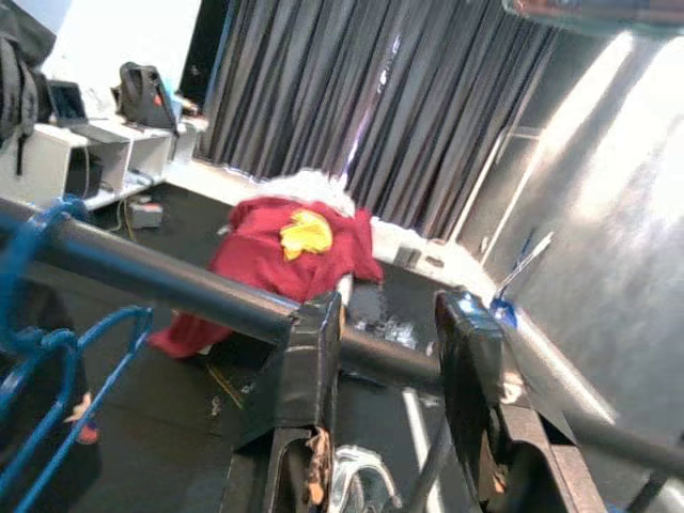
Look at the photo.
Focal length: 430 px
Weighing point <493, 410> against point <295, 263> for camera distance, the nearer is point <493, 410>.
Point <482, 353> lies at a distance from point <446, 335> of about fourteen millimetres.
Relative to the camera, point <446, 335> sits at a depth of ninety-one millimetres.
